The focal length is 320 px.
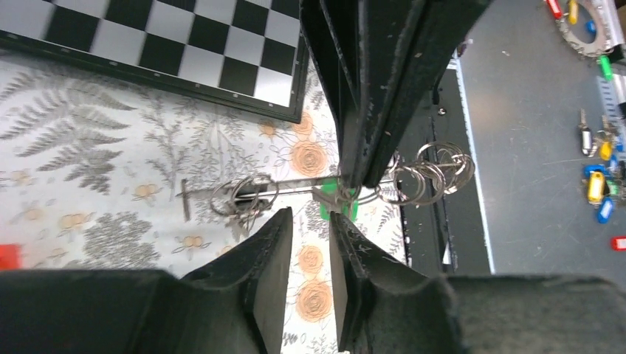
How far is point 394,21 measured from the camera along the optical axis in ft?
0.285

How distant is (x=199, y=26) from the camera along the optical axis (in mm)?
310

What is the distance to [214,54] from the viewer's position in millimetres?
310

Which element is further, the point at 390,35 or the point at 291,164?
the point at 291,164

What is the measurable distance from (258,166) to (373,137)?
22.6 cm

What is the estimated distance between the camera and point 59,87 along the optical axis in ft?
0.904

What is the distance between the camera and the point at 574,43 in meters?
0.570

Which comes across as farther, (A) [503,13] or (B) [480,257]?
(A) [503,13]

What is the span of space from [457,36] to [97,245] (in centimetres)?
29.7

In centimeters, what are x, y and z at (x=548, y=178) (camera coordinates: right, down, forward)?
(35.5, -0.2, 47.7)

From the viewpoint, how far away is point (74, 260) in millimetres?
255

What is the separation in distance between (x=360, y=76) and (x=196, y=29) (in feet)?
0.885

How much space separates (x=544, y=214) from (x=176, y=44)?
1.719 feet

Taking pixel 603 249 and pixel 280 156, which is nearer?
pixel 280 156

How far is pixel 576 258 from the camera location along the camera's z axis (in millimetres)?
465

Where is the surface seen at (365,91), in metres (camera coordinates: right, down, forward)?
(0.016, -0.028, 0.101)

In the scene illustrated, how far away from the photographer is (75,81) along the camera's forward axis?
0.921ft
